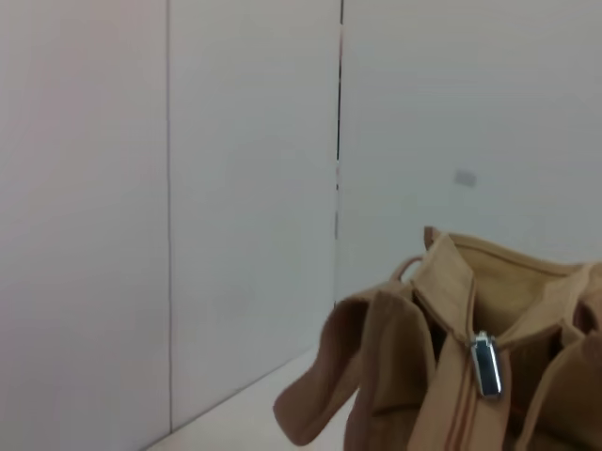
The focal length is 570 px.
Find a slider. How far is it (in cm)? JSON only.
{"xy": [483, 366], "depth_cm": 24.1}
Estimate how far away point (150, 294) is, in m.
0.582
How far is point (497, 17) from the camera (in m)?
0.823
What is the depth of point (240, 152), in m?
0.704
